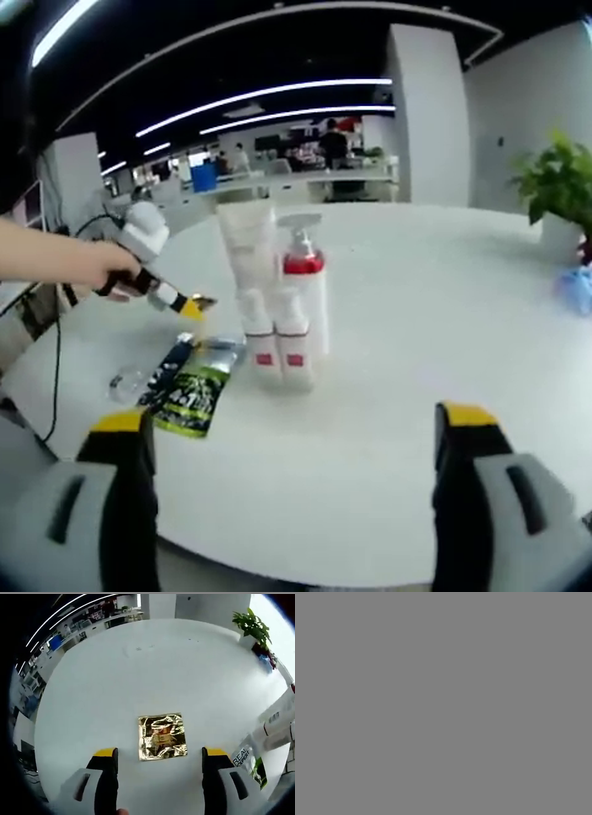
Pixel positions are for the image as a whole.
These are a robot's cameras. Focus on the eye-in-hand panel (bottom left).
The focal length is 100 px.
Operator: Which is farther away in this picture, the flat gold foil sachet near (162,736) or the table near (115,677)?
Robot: the table
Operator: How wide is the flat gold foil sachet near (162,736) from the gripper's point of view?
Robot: 2.5 inches
